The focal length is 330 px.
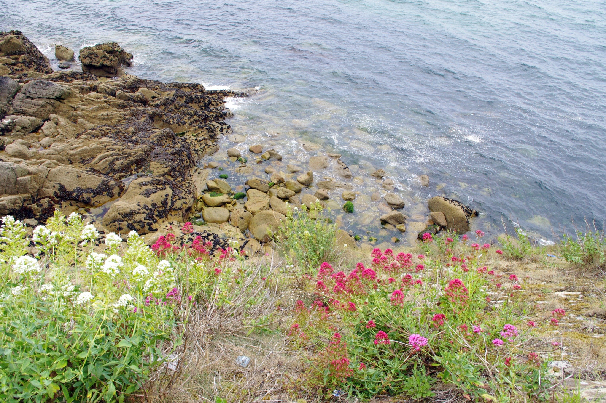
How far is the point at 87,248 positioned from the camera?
293 inches

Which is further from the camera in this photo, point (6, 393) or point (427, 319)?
point (427, 319)

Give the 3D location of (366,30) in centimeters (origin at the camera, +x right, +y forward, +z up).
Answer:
(514, 2708, 1385)

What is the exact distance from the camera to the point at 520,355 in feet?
10.3

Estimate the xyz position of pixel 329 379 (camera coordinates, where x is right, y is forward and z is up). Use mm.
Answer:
(236, 2986, -1593)

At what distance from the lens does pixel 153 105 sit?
1402 centimetres

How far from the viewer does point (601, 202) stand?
11758 millimetres

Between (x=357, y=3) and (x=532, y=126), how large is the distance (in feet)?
80.4

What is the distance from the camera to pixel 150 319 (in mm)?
2561

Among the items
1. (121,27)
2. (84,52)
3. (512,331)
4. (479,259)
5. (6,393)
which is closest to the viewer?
(6,393)

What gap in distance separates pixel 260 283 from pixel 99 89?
523 inches

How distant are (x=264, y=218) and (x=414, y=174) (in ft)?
20.9

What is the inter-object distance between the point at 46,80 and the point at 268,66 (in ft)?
39.5

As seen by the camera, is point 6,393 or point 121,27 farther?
point 121,27

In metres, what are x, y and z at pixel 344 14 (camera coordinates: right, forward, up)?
(3.85, 30.61, 17.18)

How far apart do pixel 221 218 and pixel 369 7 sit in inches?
1227

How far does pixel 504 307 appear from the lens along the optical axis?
3400 millimetres

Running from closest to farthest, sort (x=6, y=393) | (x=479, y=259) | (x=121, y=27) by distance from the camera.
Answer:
(x=6, y=393), (x=479, y=259), (x=121, y=27)

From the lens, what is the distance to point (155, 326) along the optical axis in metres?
2.88

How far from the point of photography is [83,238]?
315cm

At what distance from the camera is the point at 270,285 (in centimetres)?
455

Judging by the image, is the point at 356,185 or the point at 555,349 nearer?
the point at 555,349

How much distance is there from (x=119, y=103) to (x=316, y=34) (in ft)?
58.9
